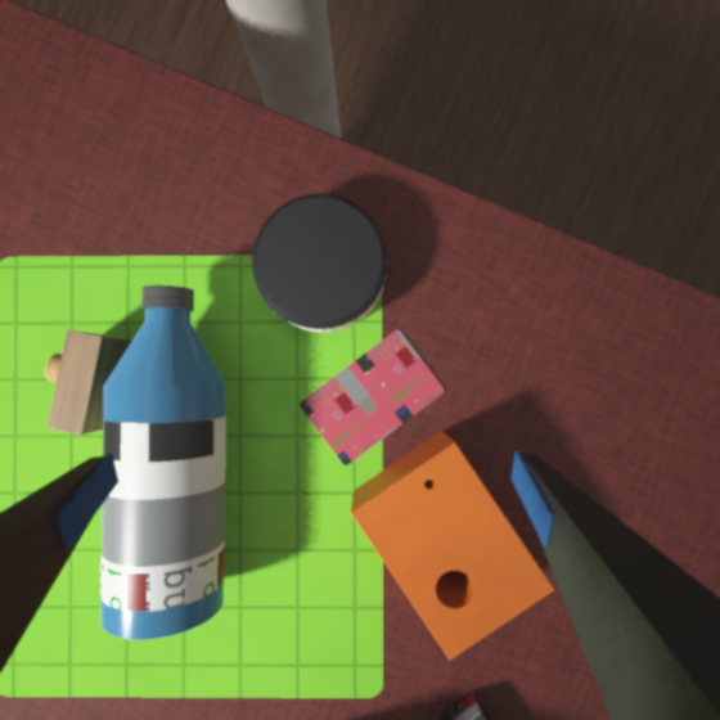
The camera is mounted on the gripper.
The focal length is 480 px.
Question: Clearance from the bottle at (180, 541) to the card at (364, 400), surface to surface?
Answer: About 1.9 inches

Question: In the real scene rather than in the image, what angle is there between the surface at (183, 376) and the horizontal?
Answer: About 46°

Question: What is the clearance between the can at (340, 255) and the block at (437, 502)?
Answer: About 3.7 inches

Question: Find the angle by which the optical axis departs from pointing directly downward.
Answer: About 1°

